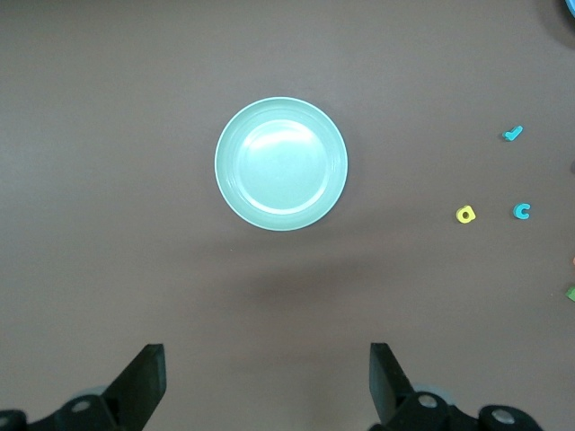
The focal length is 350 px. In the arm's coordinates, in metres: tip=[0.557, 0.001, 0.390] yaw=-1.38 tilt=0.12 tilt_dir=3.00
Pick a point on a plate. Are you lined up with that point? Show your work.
Plate: at (280, 152)
Spot straight below the gripper: (293, 209)
Gap right in the image ≈ -0.017 m
Gap up in the image ≈ 0.089 m
Image right, in the arm's axes = (cos(yaw), sin(yaw)) = (cos(-1.38), sin(-1.38)) = (0.190, -0.982)
Image up, in the arm's axes = (-sin(yaw), cos(yaw)) = (0.982, 0.190)
Move = gap right × image right + gap up × image up = -0.017 × (0.190, -0.982) + 0.089 × (0.982, 0.190) = (0.084, 0.034) m
Goal = tip + move = (0.557, 0.001) + (0.084, 0.034) = (0.641, 0.035) m
Distance to move = √(0.084² + 0.034²) = 0.091 m
Lined up (within 0.02 m)? 0.091 ≥ 0.02, so no
